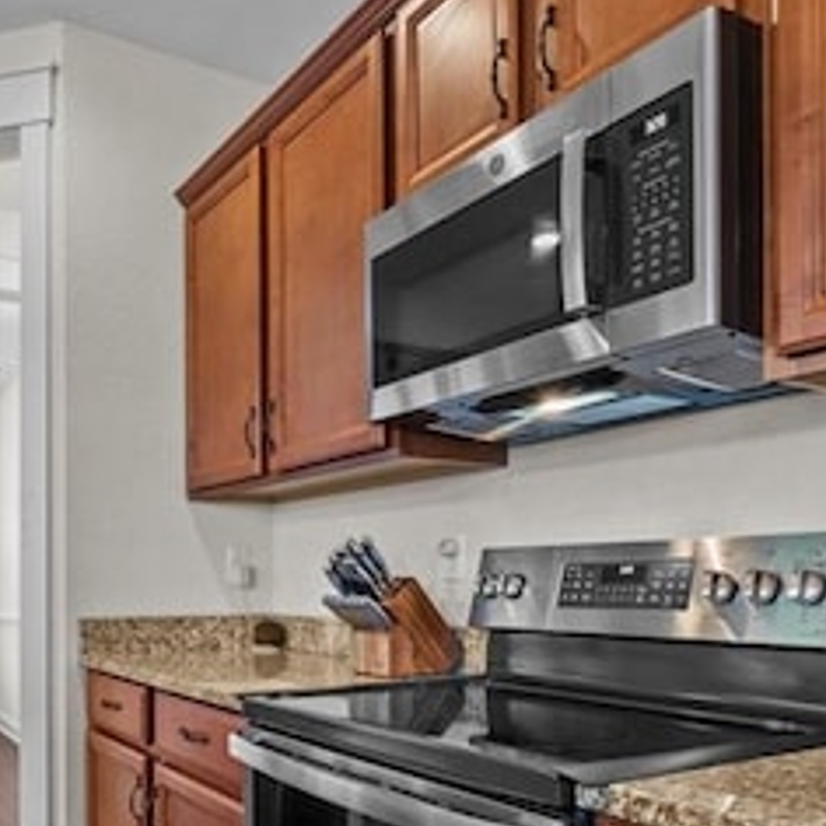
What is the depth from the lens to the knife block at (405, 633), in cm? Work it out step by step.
Opposite edges: (355, 644), (463, 644)
Real size parallel to the image plane ≈ 24.1 cm
Size in pixels = 463 - 355 = 108 px
Focal length ≈ 990 px
Distance = focal length * real size / size in pixels = 990 * 24.1 / 108 = 220.9 cm
